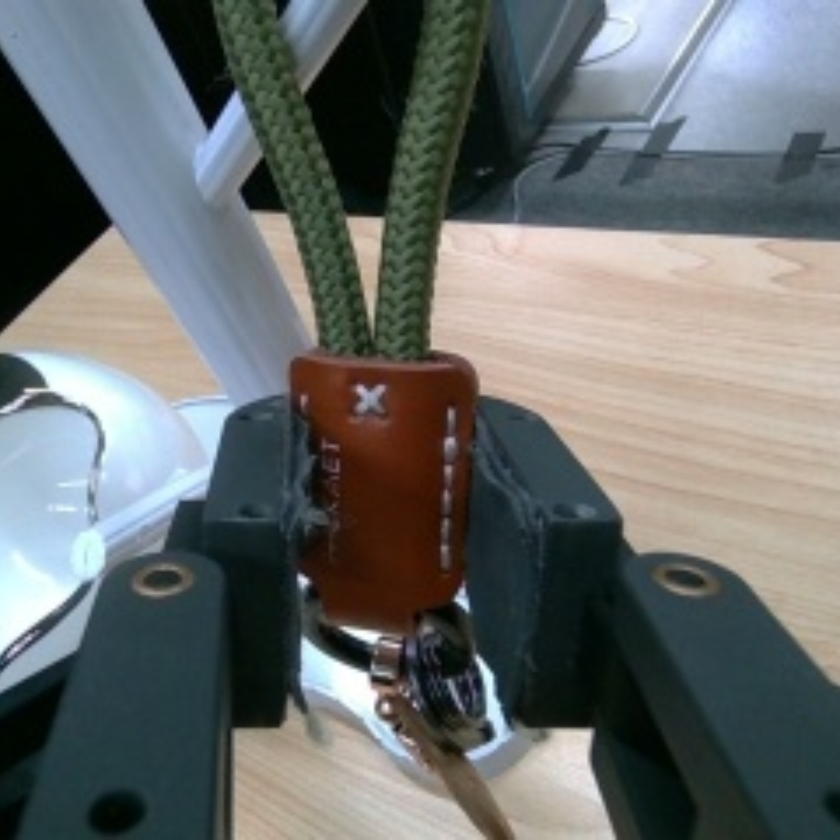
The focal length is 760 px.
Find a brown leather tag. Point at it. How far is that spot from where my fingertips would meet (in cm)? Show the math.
Where the fingertips would meet: at (376, 463), depth ≈ 11.2 cm
Brown leather tag: at (386, 411), depth ≈ 9.2 cm
Ahead = object depth - fingertip depth = 9.2 - 11.2 = -2.0 cm
Right of the fingertips ≈ 0.0 cm
Down from the fingertips ≈ -0.8 cm
Straight-line distance = √(ahead² + right² + down²) = √((-2.0)² + 0.0² + (-0.8)²) = 2.2 cm
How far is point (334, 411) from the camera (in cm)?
9.4
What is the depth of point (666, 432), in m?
0.279
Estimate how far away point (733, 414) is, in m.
0.272
